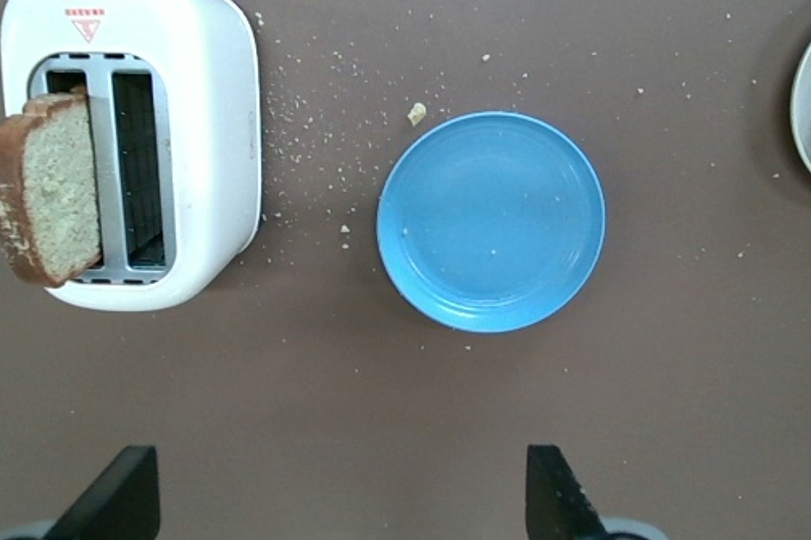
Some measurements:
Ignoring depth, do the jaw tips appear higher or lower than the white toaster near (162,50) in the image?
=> lower
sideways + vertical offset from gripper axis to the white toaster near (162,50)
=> 0.125 m to the left, then 0.148 m up
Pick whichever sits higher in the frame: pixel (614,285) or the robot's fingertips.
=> pixel (614,285)
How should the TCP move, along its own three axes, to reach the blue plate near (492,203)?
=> 0.105 m to the right, then 0.045 m up, then 0.395 m forward
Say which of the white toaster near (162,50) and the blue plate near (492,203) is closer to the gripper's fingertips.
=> white toaster
